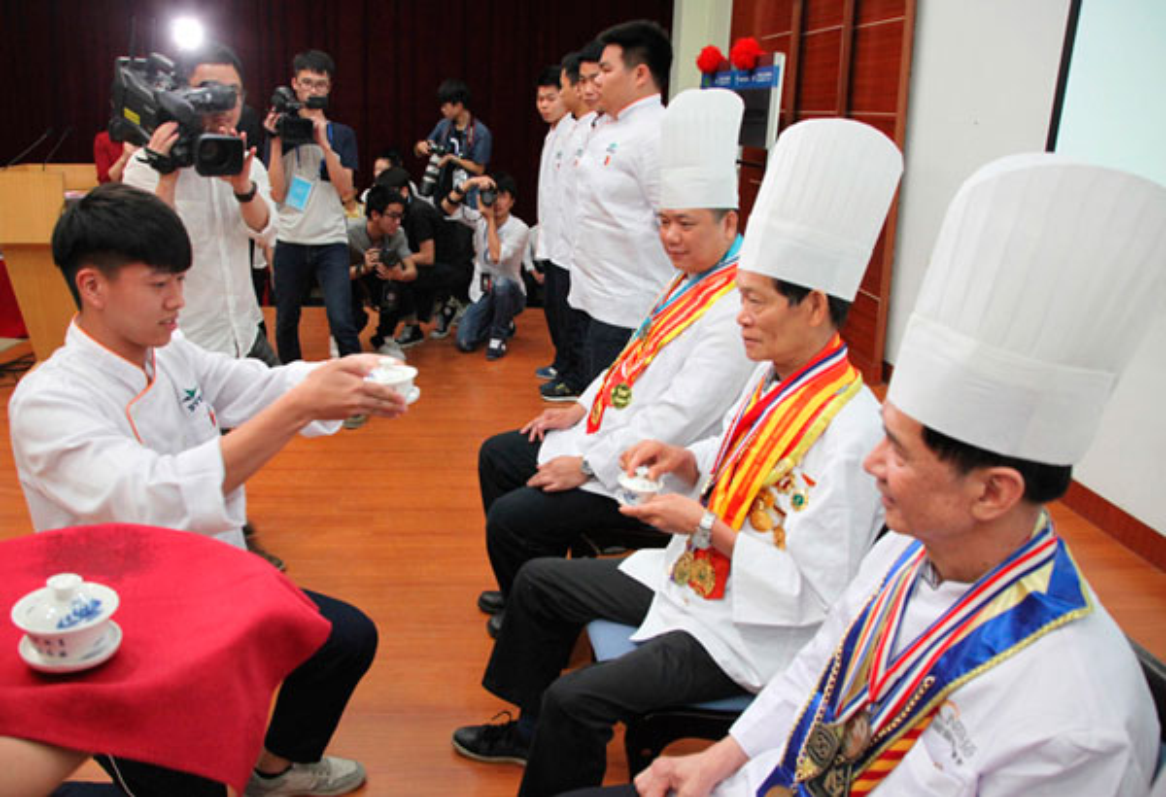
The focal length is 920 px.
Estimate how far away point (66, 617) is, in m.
1.14
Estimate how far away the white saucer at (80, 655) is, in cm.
113.5
